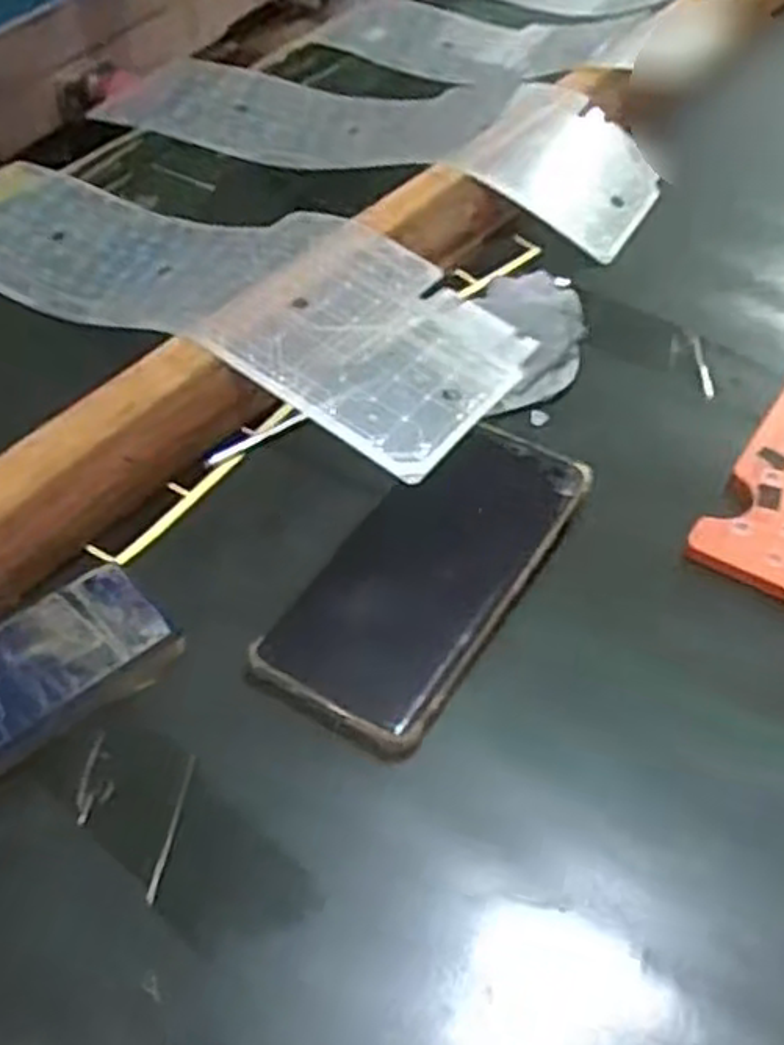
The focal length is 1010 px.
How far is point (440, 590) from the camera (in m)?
0.42
